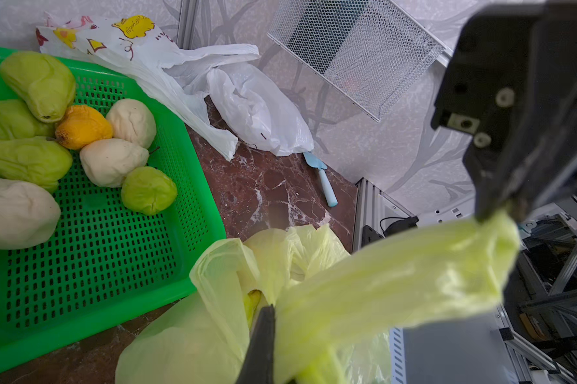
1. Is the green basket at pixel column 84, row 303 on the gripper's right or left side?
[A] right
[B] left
B
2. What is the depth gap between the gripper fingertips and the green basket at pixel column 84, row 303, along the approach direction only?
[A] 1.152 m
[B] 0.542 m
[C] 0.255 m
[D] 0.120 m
D
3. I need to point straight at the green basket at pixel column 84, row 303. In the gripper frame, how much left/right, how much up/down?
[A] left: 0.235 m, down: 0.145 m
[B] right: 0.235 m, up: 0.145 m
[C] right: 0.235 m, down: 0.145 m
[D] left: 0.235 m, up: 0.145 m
A
